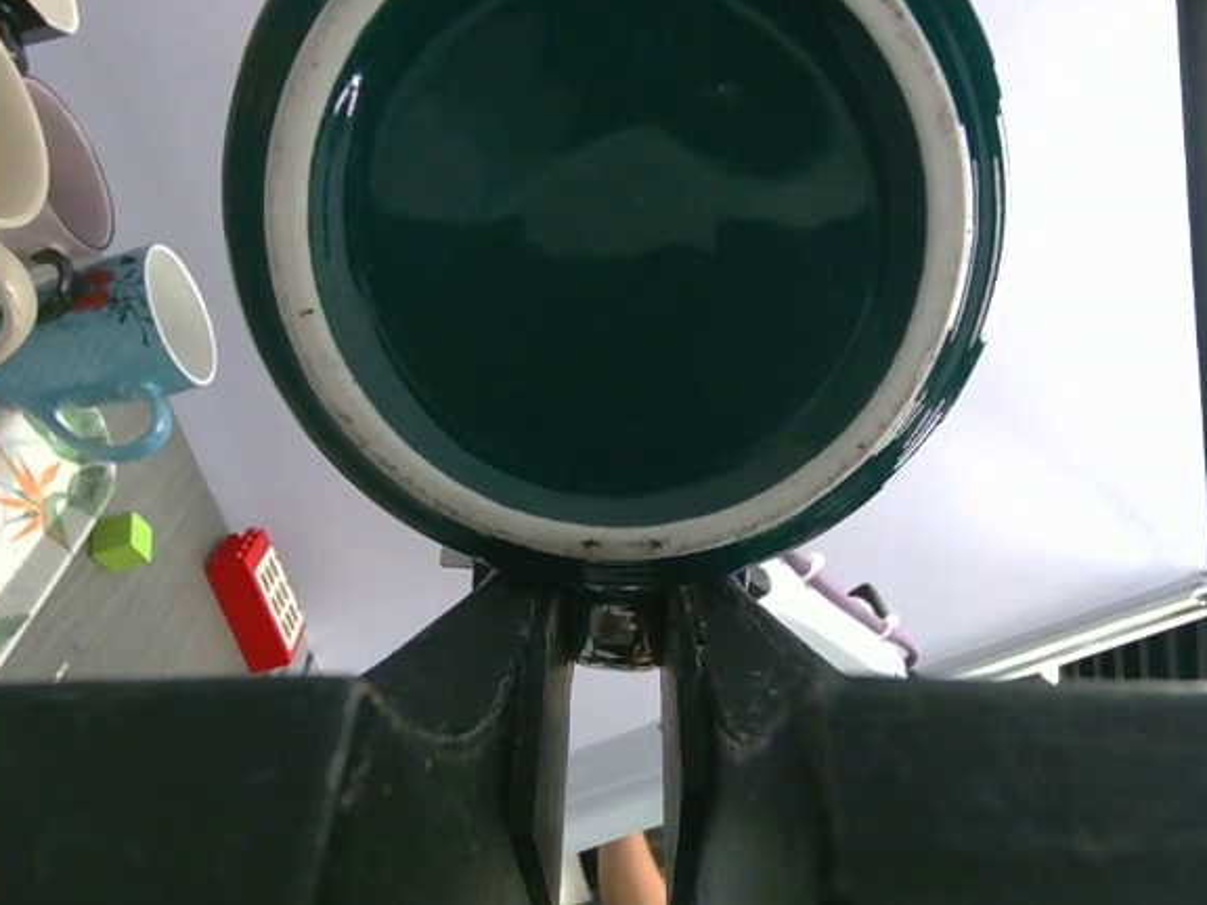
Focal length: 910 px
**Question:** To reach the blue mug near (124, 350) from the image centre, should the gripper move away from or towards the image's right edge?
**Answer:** Away from.

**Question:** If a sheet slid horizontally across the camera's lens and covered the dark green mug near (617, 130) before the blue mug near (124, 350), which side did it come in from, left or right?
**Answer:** Right.

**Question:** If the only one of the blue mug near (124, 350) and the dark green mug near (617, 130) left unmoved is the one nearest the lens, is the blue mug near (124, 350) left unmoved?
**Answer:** No.

